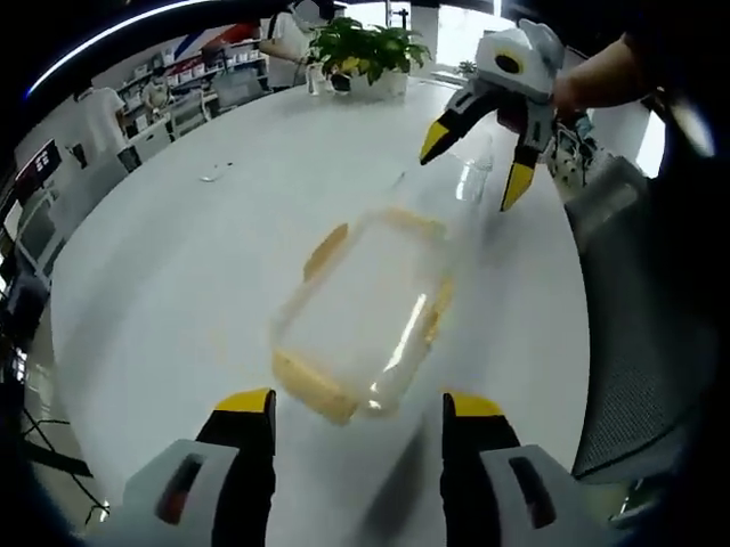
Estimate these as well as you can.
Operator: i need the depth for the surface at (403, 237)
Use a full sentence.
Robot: The surface at (403, 237) sits 23.7 centimetres from the camera.
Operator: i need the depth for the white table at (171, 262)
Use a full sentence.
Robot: The white table at (171, 262) sits 22.6 centimetres from the camera.
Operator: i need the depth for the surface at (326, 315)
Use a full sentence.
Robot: The surface at (326, 315) sits 18.8 centimetres from the camera.
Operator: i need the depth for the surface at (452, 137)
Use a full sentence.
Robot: The surface at (452, 137) sits 20.1 centimetres from the camera.
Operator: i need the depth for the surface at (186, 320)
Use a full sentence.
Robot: The surface at (186, 320) sits 18.2 centimetres from the camera.
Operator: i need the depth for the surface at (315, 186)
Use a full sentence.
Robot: The surface at (315, 186) sits 29.7 centimetres from the camera.
